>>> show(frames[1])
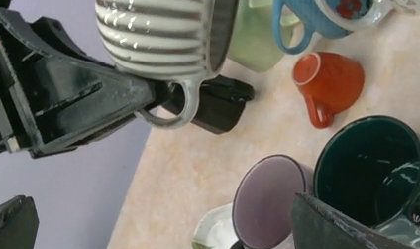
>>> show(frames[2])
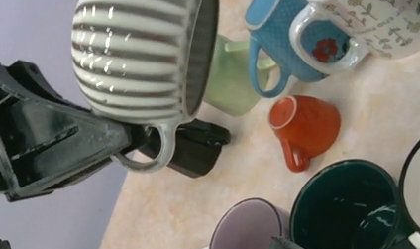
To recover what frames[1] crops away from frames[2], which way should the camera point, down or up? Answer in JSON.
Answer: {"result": "up"}
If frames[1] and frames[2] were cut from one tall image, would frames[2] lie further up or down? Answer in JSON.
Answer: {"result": "up"}
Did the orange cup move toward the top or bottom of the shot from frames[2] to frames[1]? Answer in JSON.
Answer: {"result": "top"}
